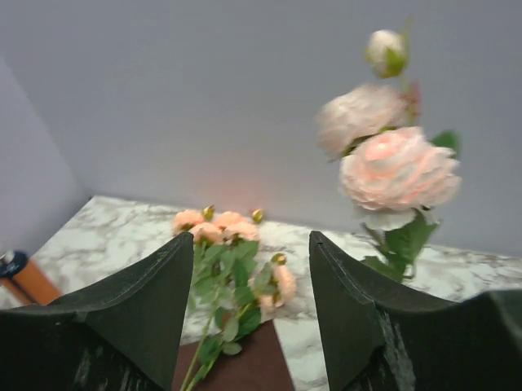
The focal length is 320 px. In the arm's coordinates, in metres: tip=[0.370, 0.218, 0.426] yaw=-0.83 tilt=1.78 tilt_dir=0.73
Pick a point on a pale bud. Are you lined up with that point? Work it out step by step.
Pale bud: pixel (387, 56)
Going straight down, the gripper lands: below the image
Error right in the image ≈ 0.090 m
Error up in the image ≈ 0.112 m
Image right, in the arm's axes = (cos(yaw), sin(yaw)) = (cos(-0.83), sin(-0.83)) = (0.675, -0.738)
Image up, in the arm's axes = (-sin(yaw), cos(yaw)) = (0.738, 0.675)
Move = error right * image right + error up * image up = 0.090 * (0.675, -0.738) + 0.112 * (0.738, 0.675) = (0.143, 0.009) m
New position = tip + move = (0.370, 0.218) + (0.143, 0.009) = (0.513, 0.227) m
Distance to move = sqrt(0.143^2 + 0.009^2) = 0.143 m
Lined up (within 0.02 m)? 0.143 >= 0.02, so no
